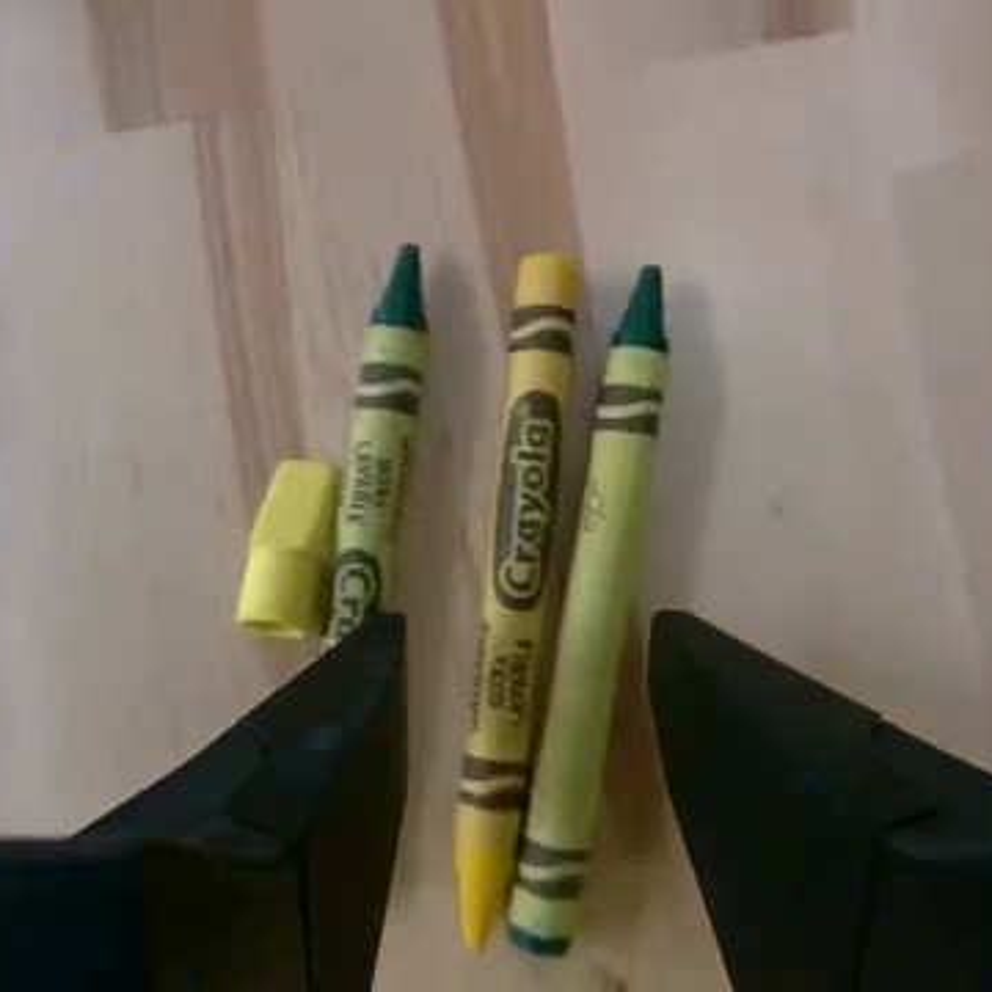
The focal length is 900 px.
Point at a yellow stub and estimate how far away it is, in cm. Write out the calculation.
Location: (285, 541)
Edge pixels: (279, 637), (304, 460)
Size in pixels = sqrt((304 - 279)^2 + (637 - 460)^2) = 179 px
Actual size ≈ 2.4 cm
Depth = focal length * actual size / size in pixels = 900 * 2.4 / 179 = 12.1 cm
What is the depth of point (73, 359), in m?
0.134
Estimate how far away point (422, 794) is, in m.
0.121
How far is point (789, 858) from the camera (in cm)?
7.3
